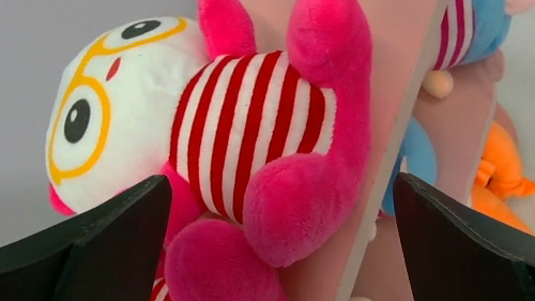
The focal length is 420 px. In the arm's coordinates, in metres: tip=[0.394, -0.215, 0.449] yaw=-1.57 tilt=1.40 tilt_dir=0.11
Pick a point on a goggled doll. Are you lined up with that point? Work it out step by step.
Goggled doll: pixel (250, 141)
Spot straight below the gripper: (279, 185)
Gap right in the picture ~ -0.017 m
Gap up in the picture ~ 0.024 m
Picture right, in the arm's axes = (cos(yaw), sin(yaw)) = (cos(-1.57), sin(-1.57)) = (0.001, -1.000)
Picture up, in the arm's axes = (-sin(yaw), cos(yaw)) = (1.000, 0.001)
Move = gap right * picture right + gap up * picture up = -0.017 * (0.001, -1.000) + 0.024 * (1.000, 0.001) = (0.024, 0.017) m
New position = tip + move = (0.394, -0.215) + (0.024, 0.017) = (0.418, -0.198) m
Distance to move = sqrt(0.024**2 + 0.017**2) = 0.029 m
Lined up (within 0.02 m)? 0.029 >= 0.02, so no
